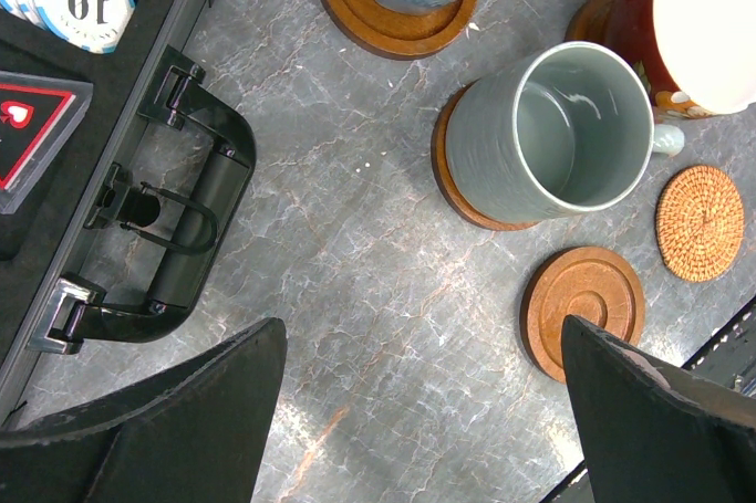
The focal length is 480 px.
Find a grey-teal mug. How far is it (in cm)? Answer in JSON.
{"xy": [555, 137], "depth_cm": 34.3}
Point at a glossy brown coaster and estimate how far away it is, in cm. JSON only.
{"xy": [391, 33], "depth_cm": 30.6}
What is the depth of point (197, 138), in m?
0.28
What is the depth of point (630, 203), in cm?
38.9
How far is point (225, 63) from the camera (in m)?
0.28
